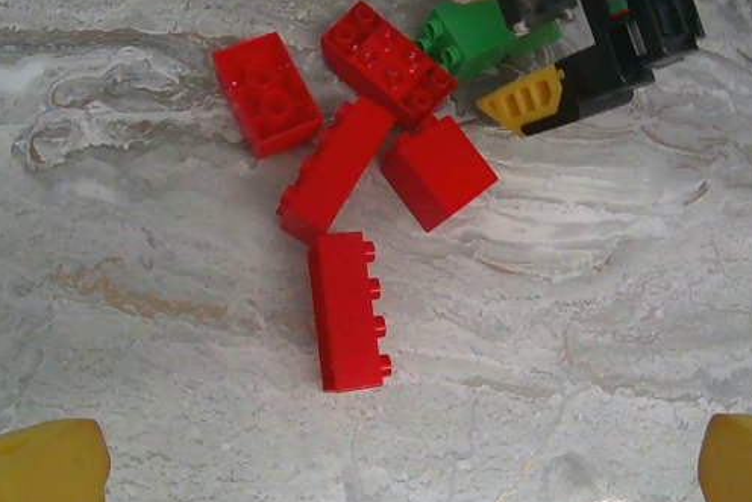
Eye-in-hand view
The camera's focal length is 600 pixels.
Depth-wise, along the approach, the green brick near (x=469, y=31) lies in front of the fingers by 23.5 cm.
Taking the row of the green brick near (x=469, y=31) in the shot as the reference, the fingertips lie below it.
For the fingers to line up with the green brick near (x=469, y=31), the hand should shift 3.3 cm right.
